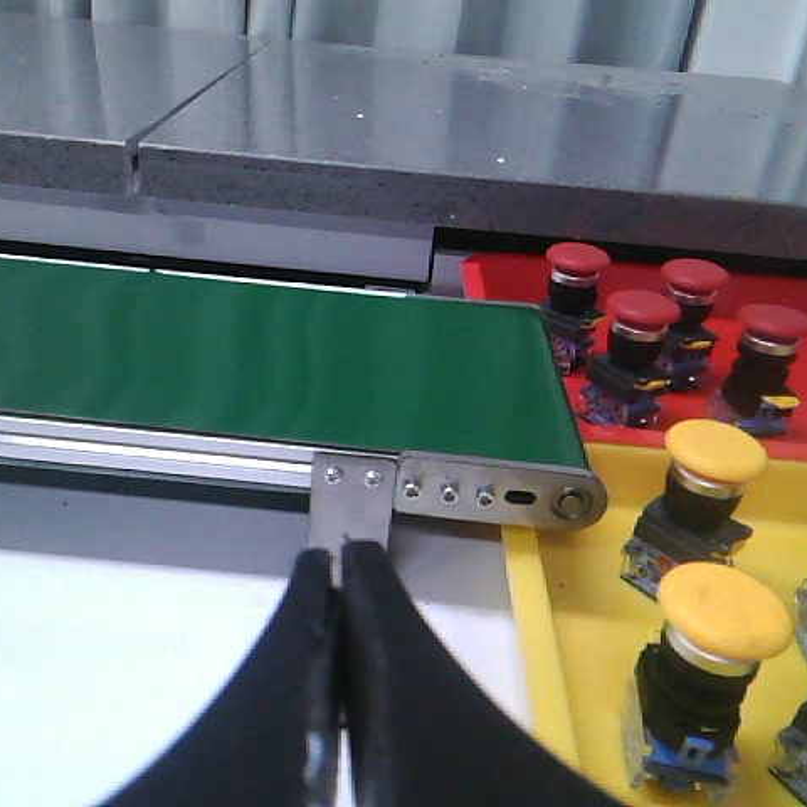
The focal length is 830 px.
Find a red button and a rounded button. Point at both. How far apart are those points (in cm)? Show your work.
Red button: at (579, 259), depth ≈ 49.9 cm
Rounded button: at (643, 310), depth ≈ 43.8 cm
Offset across the image ≈ 3.9 cm
Depth offset = 49.9 − 43.8 = 6.1 cm
Distance = √(offset across the image² + depth offset²) = √(3.9² + 6.1²) = 7.2 cm
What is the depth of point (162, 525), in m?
0.383
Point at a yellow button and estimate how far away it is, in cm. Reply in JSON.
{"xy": [717, 606], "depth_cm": 25.6}
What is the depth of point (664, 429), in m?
0.480
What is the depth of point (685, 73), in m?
1.089
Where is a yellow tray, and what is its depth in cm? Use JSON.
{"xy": [585, 622], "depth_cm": 34.5}
